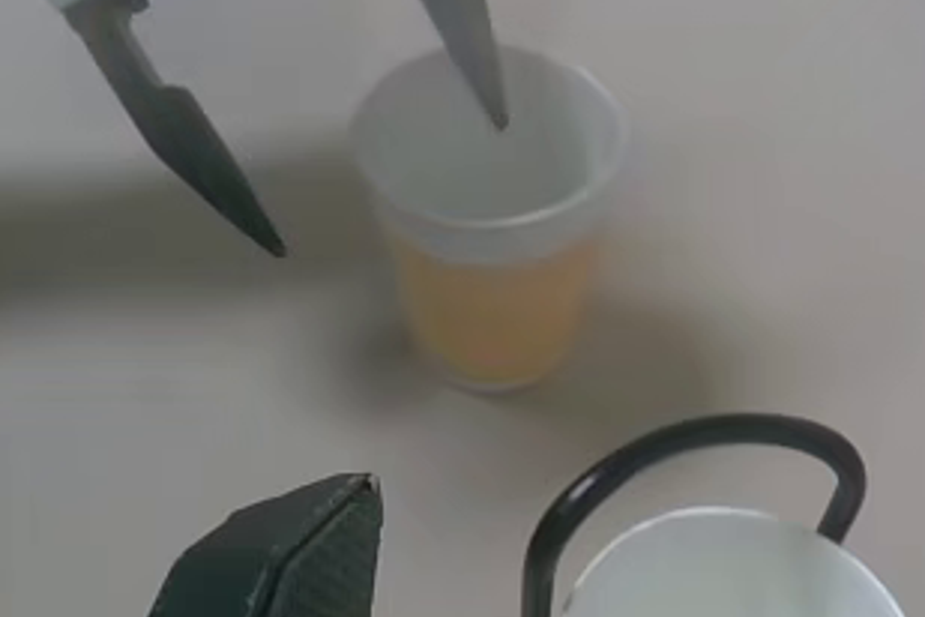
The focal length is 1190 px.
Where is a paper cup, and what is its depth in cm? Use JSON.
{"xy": [522, 238], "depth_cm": 30.7}
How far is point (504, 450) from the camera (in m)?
0.355
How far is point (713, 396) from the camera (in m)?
0.368
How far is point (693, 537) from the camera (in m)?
0.240
